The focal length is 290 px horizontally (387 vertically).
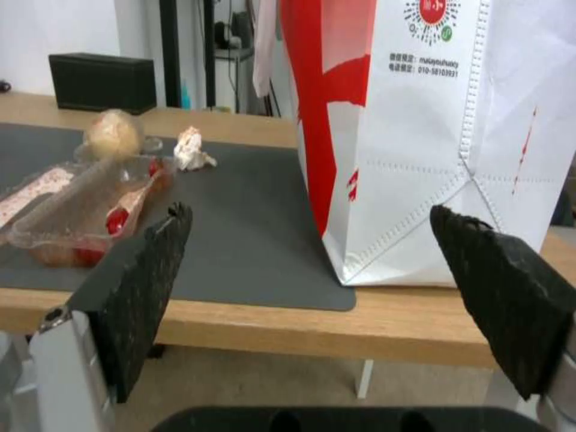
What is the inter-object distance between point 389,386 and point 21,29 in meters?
1.51

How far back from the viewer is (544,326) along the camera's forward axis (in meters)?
0.07

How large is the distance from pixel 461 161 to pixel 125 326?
0.901 ft

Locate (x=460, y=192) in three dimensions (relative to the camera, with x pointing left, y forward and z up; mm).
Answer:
(-158, 266, 16)

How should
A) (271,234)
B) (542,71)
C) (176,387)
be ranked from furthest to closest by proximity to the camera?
1. (176,387)
2. (271,234)
3. (542,71)

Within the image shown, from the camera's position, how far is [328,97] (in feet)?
0.88

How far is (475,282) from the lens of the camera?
0.324ft

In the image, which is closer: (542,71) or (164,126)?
(542,71)

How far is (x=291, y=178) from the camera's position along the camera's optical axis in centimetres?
50.1

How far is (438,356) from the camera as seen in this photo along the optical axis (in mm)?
264

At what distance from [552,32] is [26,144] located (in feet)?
2.38

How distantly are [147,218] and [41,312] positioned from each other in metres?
0.13

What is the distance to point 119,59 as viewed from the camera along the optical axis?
741mm

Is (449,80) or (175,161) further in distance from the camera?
(175,161)

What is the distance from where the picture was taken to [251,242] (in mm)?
349

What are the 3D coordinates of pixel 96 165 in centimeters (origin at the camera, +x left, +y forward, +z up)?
(24.8, 38.2, 4.9)

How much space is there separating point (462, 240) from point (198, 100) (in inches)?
65.70

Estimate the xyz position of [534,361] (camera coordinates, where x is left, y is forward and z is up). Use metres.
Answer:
(-0.066, 0.078, -0.029)

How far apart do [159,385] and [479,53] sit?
3.993 feet

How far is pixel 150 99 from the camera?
0.82m

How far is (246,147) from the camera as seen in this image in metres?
0.61

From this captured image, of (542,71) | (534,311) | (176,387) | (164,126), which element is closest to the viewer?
(534,311)

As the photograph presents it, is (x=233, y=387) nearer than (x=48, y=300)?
No
